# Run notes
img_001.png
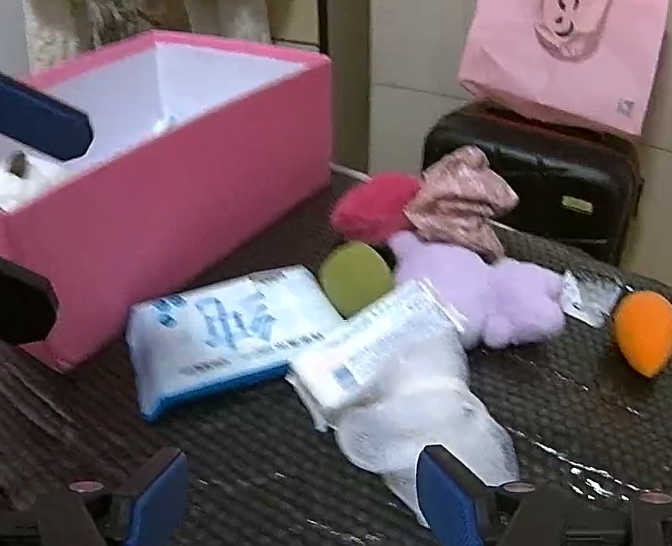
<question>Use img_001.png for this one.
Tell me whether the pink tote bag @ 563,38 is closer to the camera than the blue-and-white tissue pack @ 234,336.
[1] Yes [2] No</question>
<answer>2</answer>
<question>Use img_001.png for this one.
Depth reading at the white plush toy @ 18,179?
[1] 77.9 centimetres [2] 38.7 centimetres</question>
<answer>2</answer>
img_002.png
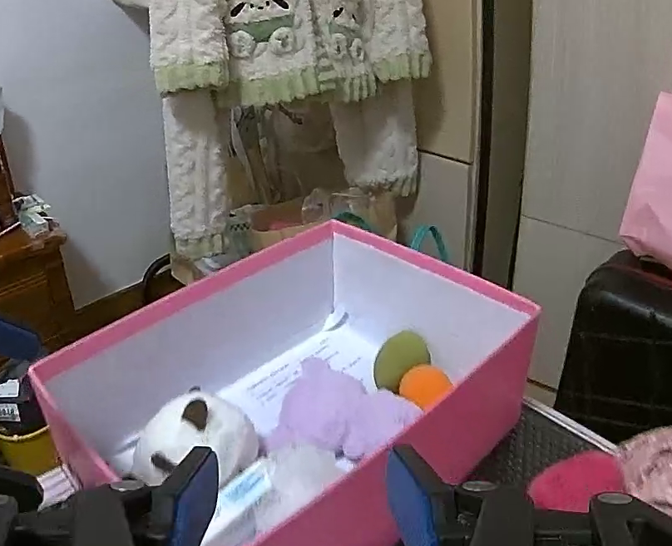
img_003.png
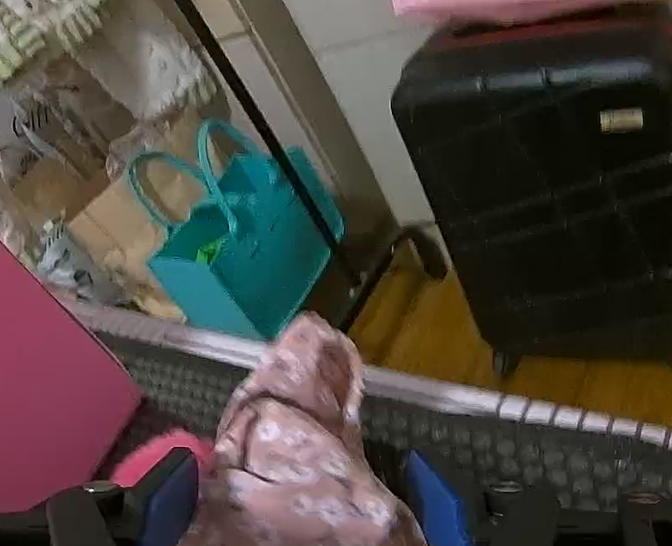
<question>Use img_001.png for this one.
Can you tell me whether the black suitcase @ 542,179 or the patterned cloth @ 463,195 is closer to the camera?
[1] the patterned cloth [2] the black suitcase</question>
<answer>1</answer>
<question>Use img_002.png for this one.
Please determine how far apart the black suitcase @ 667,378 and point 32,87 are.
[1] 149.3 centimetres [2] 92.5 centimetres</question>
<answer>1</answer>
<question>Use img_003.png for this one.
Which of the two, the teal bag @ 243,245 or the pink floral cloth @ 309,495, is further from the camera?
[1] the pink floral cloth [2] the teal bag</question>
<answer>2</answer>
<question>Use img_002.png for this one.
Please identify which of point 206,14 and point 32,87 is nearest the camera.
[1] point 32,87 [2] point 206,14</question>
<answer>2</answer>
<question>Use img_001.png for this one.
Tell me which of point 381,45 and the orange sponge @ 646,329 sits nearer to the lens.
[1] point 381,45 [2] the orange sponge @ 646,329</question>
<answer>2</answer>
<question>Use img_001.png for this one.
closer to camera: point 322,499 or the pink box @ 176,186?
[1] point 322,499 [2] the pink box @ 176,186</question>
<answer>1</answer>
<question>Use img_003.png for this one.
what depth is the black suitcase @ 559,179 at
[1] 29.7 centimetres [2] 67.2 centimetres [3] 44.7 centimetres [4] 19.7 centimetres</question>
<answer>2</answer>
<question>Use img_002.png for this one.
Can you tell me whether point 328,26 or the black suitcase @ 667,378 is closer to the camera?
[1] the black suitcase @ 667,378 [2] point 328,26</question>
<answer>1</answer>
